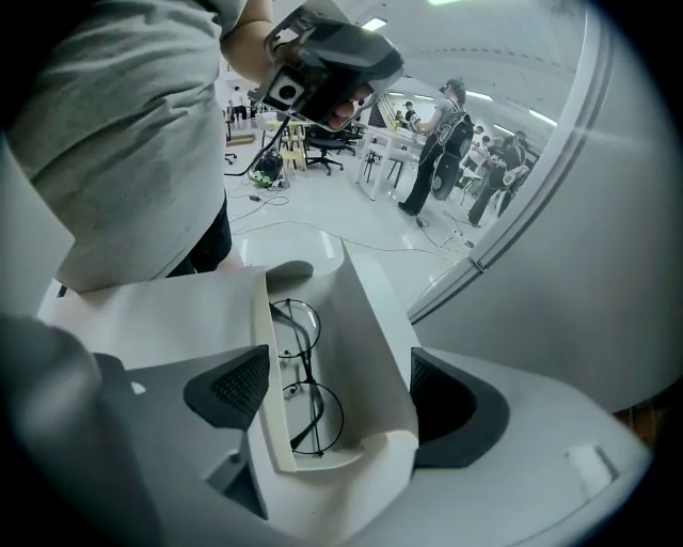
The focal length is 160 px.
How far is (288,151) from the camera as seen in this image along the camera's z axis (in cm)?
192.2

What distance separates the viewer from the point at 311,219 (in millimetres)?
1467

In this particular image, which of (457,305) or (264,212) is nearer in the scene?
(457,305)

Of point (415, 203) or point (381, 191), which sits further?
point (381, 191)

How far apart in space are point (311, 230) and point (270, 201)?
64.0cm

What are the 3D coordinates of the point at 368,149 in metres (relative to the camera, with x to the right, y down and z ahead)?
(0.354, -1.565, 1.783)

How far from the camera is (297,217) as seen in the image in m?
1.45

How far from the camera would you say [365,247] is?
53.34 inches

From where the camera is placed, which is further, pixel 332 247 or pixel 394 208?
pixel 394 208

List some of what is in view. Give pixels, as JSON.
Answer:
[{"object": "white glasses case", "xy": [353, 322]}]

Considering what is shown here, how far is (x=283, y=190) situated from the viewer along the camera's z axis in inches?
67.79

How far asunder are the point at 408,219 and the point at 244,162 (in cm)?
273.9

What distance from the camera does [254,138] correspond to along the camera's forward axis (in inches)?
128.86

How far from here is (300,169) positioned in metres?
2.18

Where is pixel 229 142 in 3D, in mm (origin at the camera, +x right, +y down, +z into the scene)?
(-2708, -3093, 2821)

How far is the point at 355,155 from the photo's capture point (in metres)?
3.18

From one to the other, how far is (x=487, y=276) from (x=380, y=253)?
3.373 ft

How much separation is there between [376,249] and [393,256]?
16.1cm
